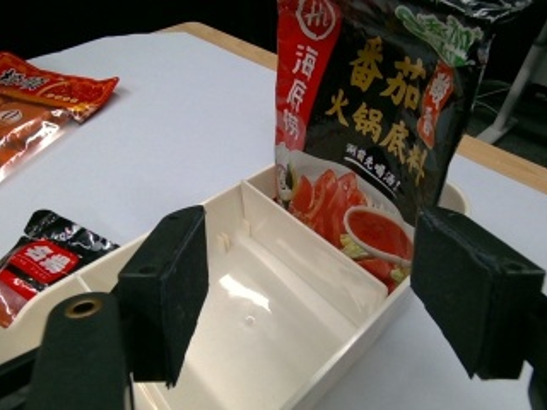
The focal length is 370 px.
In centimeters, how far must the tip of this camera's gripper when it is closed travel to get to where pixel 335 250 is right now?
11.0

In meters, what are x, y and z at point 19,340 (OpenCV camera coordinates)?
(-0.130, 0.070, 0.191)

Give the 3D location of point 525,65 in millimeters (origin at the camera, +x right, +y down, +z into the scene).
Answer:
(958, -530, 1388)

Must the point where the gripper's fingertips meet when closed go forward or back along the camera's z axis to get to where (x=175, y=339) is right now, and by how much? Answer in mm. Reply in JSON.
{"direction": "back", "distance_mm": 40}

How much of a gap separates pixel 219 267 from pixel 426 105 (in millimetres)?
186

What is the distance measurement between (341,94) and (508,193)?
24.4 centimetres

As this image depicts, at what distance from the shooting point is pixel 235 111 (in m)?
0.447

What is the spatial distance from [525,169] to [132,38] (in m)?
0.591

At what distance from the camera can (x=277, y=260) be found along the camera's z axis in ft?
0.920

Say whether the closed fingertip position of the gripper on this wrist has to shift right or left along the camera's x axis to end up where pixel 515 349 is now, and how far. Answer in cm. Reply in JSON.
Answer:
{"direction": "right", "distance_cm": 3.6}

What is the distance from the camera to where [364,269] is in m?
0.211

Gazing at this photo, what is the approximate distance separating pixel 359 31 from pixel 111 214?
0.250 meters

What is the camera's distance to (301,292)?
10.35 inches

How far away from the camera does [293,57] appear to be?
225mm

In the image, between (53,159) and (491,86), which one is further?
(491,86)

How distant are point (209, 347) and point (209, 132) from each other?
25.0cm

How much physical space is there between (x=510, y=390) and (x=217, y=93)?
1.391 feet

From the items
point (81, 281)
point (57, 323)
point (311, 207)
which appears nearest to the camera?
point (57, 323)

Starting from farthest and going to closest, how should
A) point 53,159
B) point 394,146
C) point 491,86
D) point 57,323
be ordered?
point 491,86 → point 53,159 → point 394,146 → point 57,323

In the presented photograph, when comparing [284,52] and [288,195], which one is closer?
[284,52]

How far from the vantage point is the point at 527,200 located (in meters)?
0.340

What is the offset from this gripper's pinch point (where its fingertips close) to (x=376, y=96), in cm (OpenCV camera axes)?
(4.0, -5.9, 6.6)

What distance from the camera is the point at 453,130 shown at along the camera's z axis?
13.4cm

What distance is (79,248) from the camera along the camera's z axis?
28.5 centimetres

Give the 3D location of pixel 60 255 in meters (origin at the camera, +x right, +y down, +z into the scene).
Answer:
(-0.159, 0.038, 0.279)

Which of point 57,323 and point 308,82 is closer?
point 57,323

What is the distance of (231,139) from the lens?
0.407 metres
